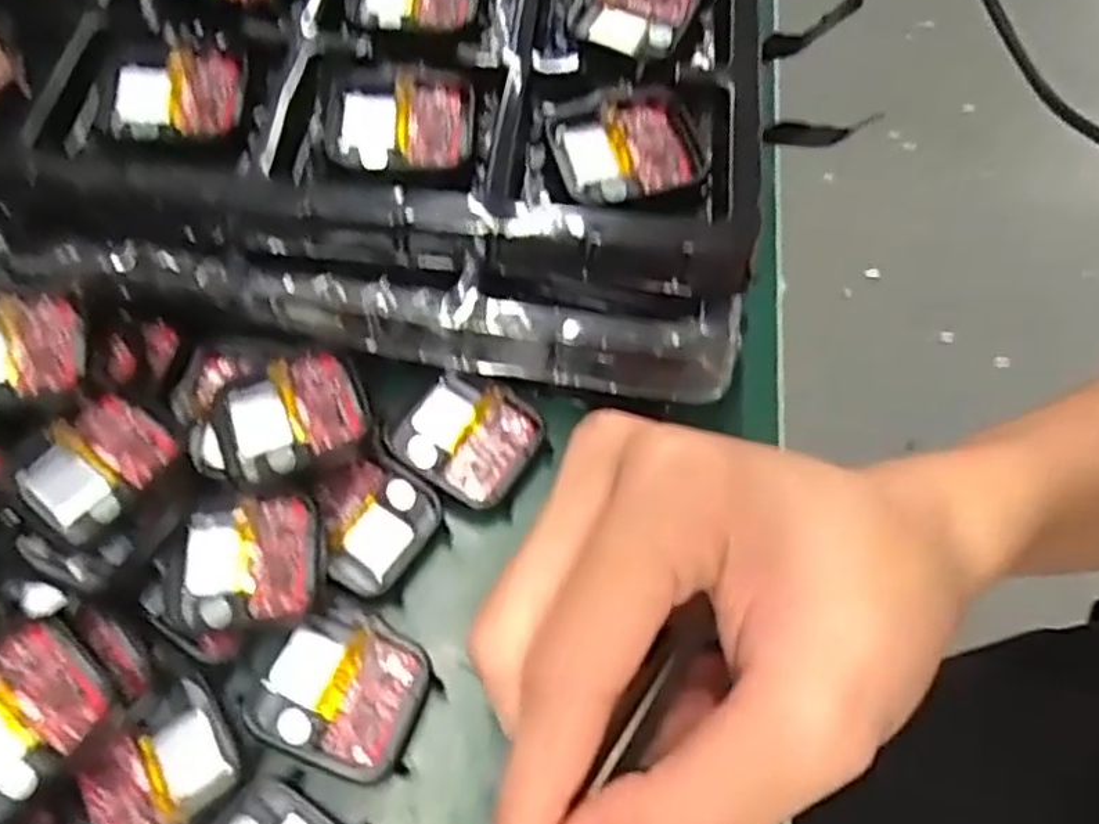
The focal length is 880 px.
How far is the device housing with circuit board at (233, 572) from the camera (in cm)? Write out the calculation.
Opposite edges: (167, 562), (320, 562)
True size ≈ 4.2 cm
Size in pixels = 320 - 167 = 153 px
Depth = focal length * true size / size in pixels = 880 * 4.2 / 153 = 24.2 cm
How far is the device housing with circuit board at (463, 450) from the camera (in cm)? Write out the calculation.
Opposite edges: (412, 404), (519, 481)
True size ≈ 4.0 cm
Size in pixels = sqrt((519 - 412)^2 + (481 - 404)^2) = 132 px
Depth = focal length * true size / size in pixels = 880 * 4.0 / 132 = 26.7 cm
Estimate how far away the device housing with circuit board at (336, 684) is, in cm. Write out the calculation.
Opposite edges: (251, 654), (416, 725)
True size ≈ 4.8 cm
Size in pixels = sqrt((416 - 251)^2 + (725 - 654)^2) = 180 px
Depth = focal length * true size / size in pixels = 880 * 4.8 / 180 = 23.5 cm
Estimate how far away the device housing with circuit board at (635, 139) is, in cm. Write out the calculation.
Opposite edges: (549, 148), (702, 149)
True size ≈ 4.4 cm
Size in pixels = sqrt((702 - 549)^2 + (149 - 148)^2) = 153 px
Depth = focal length * true size / size in pixels = 880 * 4.4 / 153 = 25.3 cm
